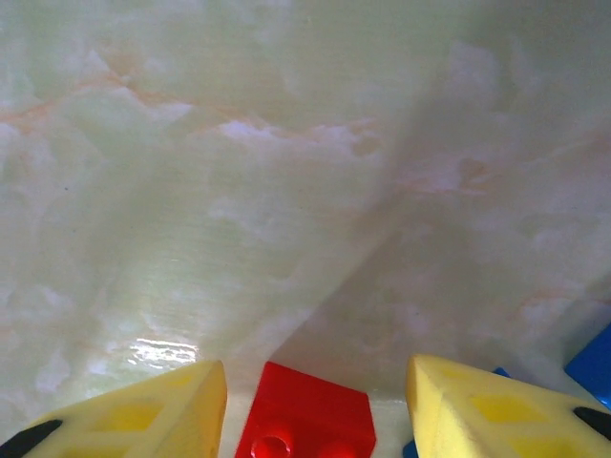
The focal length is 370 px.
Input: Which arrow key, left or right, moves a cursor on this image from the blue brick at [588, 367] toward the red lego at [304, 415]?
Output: left
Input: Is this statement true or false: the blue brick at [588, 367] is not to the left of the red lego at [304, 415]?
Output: true
